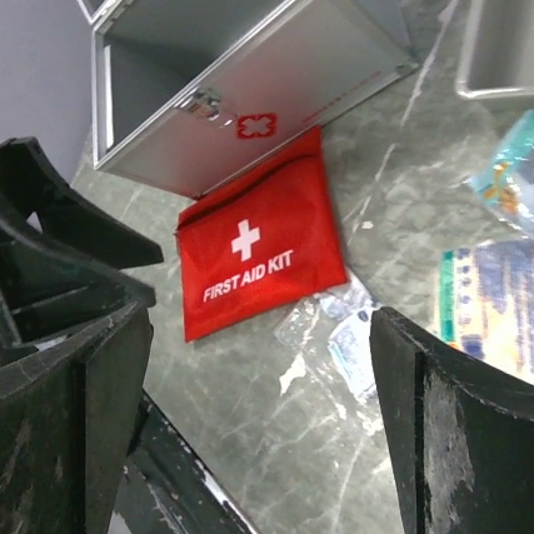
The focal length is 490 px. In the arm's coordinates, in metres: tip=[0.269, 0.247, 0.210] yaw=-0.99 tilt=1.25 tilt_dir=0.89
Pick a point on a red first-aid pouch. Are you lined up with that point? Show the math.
Red first-aid pouch: pixel (259, 246)
Spot straight below the gripper: (487, 342)
Offset right in the picture ≈ -0.183 m
Offset up in the picture ≈ 0.088 m
Picture right, in the arm's axes = (cos(yaw), sin(yaw)) = (cos(-0.99), sin(-0.99)) = (0.549, -0.836)
Picture up, in the arm's axes = (-sin(yaw), cos(yaw)) = (0.836, 0.549)
Move = offset right × picture right + offset up × picture up = -0.183 × (0.549, -0.836) + 0.088 × (0.836, 0.549) = (-0.027, 0.201) m
Goal = tip + move = (0.269, 0.247) + (-0.027, 0.201) = (0.242, 0.448) m
Length of the move = √((-0.027)² + 0.201²) = 0.203 m
Lined up (within 0.02 m)? 0.203 ≥ 0.02, so no
